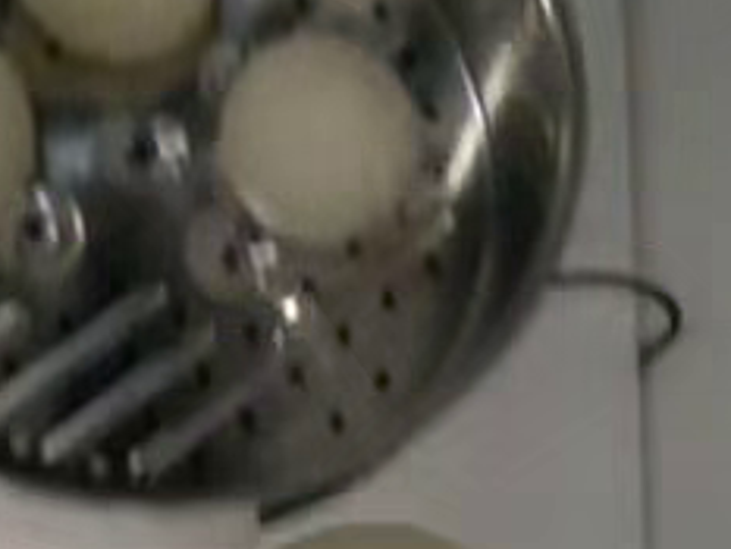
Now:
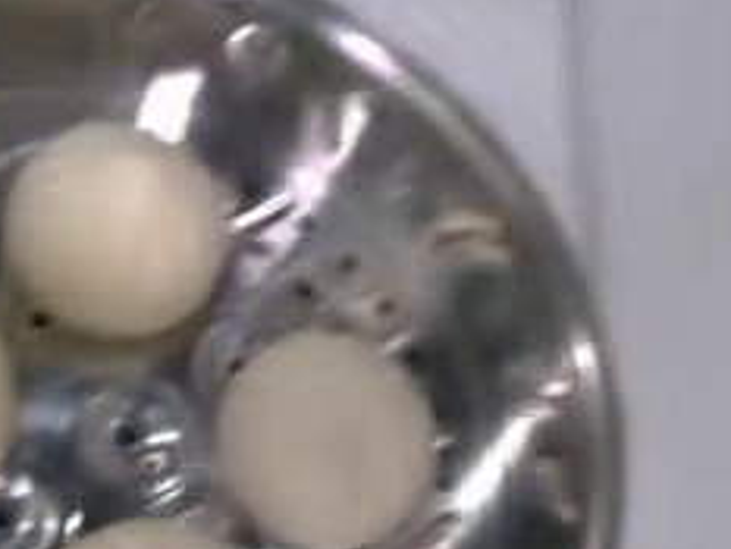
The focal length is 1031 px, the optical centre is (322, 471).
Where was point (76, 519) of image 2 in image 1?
[99, 226]
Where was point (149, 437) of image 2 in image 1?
[161, 152]
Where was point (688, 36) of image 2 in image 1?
out of view
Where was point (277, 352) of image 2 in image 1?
[267, 59]
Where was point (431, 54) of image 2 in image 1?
out of view
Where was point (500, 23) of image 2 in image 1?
out of view
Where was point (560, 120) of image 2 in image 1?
out of view
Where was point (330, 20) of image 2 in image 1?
out of view
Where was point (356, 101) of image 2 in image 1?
out of view
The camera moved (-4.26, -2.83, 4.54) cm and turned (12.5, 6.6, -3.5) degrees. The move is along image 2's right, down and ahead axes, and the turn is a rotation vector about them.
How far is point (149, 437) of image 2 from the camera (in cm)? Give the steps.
Same point in image 1: (161, 152)
Lens distortion: small
With the camera's turn undone = (161, 152) rotated by (-12.5, -6.6, 3.5) degrees = (59, 369)
Disparity in x = 59 - 149 = -90 px
Pixels from centre = 59 - 322 = -263 px
Depth = (focal length * move right - pixels from centre * move ahead) / disparity = (1031 * (-4.26) - (-263) * 4.54) / (-90) = (-4392.06 - (-1194.02)) / (-90) = -3198.04 / (-90) = 35.5 cm
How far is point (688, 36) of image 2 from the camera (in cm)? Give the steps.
Same point in image 1: out of view, so can't triangulate
Depth ~ 63.0 cm
